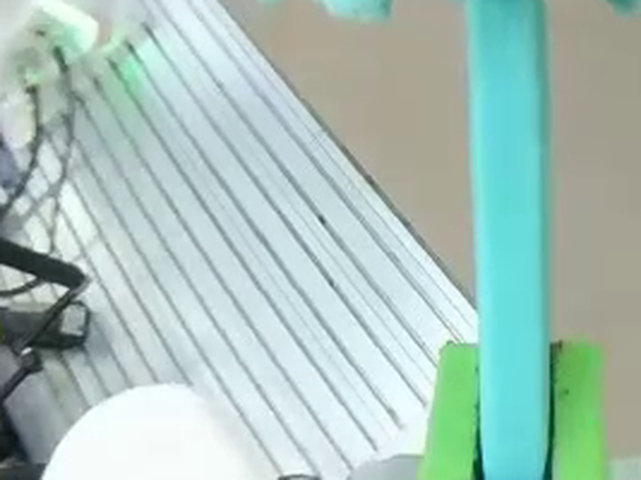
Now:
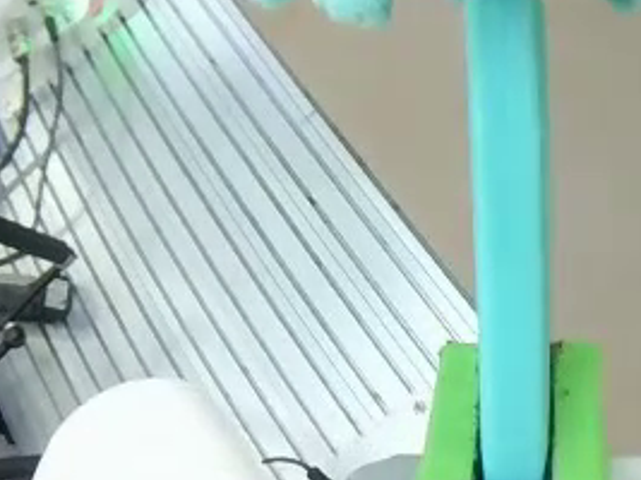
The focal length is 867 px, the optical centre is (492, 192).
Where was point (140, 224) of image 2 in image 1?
[153, 248]
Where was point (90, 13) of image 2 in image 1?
[98, 42]
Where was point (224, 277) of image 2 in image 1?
[237, 297]
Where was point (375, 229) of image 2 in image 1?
[386, 244]
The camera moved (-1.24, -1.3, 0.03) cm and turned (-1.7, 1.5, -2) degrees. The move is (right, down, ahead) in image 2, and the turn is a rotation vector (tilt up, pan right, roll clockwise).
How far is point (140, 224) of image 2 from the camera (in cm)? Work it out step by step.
In image 1: (153, 248)
Lens distortion: too large to triangulate
Depth ~ 86.0 cm
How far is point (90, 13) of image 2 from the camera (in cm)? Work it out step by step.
In image 1: (98, 42)
Lens distortion: too large to triangulate
Depth ~ 94.6 cm
